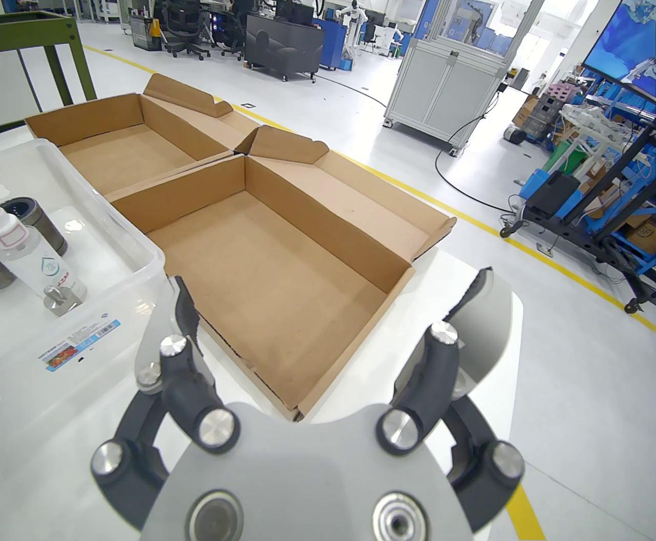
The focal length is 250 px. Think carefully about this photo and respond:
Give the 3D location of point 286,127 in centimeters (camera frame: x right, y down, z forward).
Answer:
(-30.9, -120.7, 220.9)

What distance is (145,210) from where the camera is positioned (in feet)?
1.067

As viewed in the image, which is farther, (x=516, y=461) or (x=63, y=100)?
(x=63, y=100)

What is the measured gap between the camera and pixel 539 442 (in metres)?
0.850

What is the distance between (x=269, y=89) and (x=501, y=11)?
3033 millimetres

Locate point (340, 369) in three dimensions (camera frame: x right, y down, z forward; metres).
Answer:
(0.017, 0.095, 0.211)

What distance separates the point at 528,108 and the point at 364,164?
4223 mm

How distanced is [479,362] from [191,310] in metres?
0.114

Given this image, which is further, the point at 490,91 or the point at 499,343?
the point at 490,91

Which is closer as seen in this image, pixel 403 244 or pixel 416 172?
pixel 403 244

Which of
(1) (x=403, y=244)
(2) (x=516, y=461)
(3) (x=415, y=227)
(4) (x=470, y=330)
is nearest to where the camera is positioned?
(2) (x=516, y=461)

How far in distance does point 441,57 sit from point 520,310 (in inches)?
113.85

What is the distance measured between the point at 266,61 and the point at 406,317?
4.047m

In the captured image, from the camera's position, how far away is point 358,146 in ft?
7.423

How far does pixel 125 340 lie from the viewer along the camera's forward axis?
0.239 m

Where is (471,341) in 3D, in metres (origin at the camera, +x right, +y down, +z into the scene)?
(0.053, 0.028, 0.082)

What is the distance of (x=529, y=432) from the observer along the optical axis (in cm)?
87.2

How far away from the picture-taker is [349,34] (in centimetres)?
461.6

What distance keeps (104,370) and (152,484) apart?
25.0cm

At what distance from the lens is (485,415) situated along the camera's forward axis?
0.271 metres

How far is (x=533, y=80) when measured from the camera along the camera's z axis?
171.90 inches

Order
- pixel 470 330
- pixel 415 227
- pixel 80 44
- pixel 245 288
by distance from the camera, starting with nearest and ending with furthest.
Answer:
1. pixel 470 330
2. pixel 245 288
3. pixel 415 227
4. pixel 80 44

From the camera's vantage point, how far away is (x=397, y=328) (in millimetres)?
329
